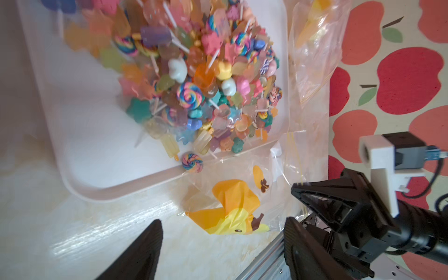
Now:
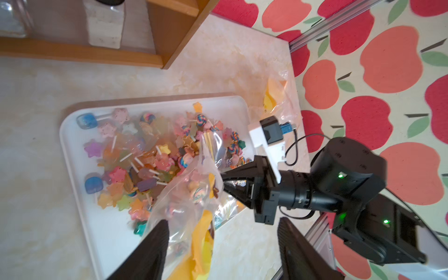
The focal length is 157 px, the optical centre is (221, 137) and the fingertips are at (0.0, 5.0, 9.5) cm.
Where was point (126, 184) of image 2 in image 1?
[117, 25]
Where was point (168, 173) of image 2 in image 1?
[189, 33]
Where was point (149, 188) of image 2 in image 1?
[157, 46]
